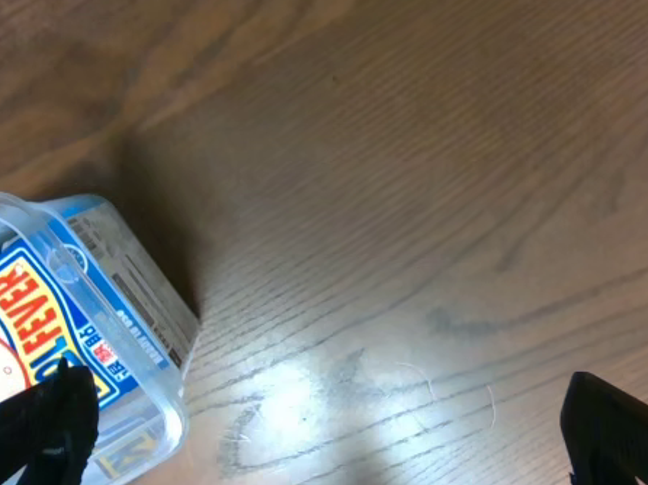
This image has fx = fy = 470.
Query: What's the z-distance of the container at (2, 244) from the camera?
Result: 0.232m
Query: lateral offset of the container from the end effector's fingertips.
Result: 0.163m left
